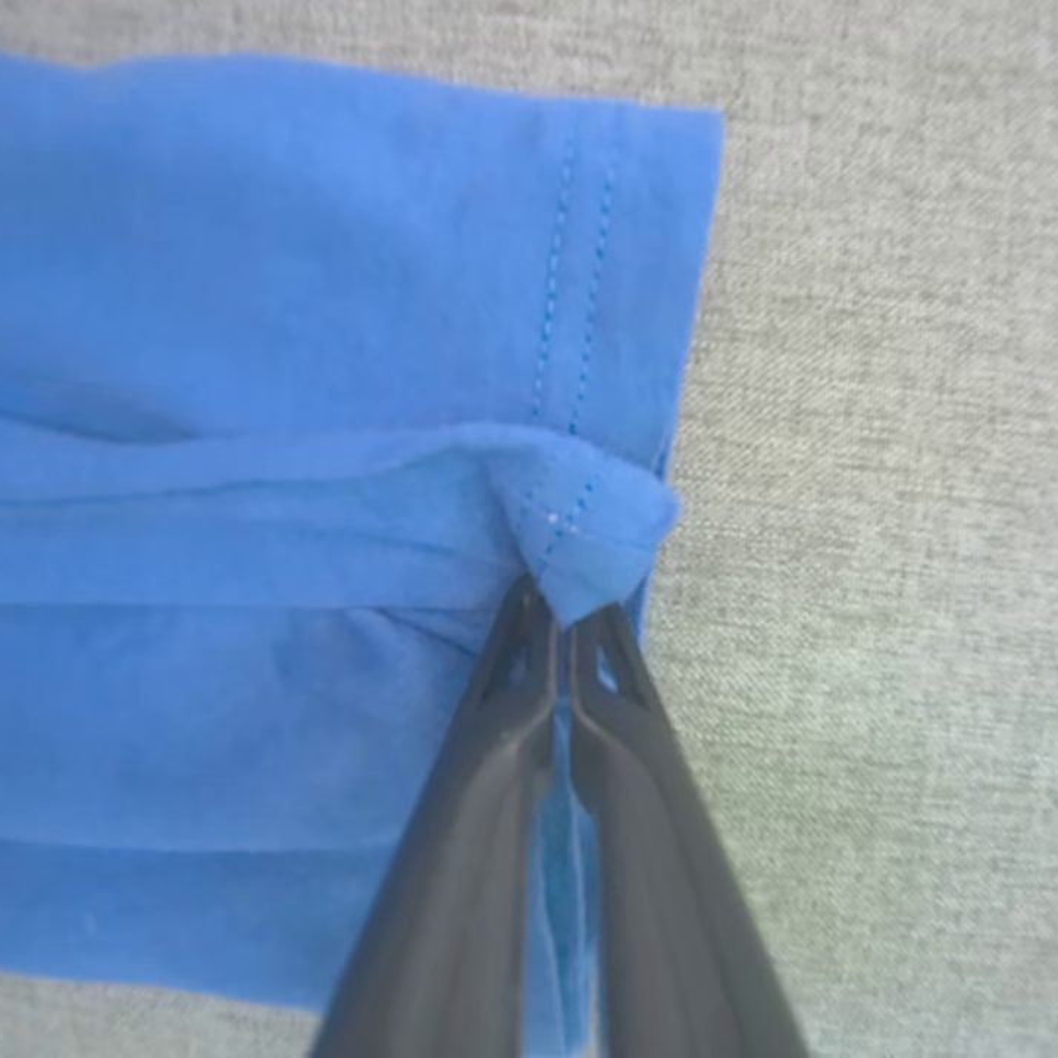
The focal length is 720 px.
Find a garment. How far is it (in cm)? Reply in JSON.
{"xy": [130, 369], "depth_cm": 9.4}
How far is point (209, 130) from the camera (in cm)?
8.9
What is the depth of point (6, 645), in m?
0.099
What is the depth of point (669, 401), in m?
0.094
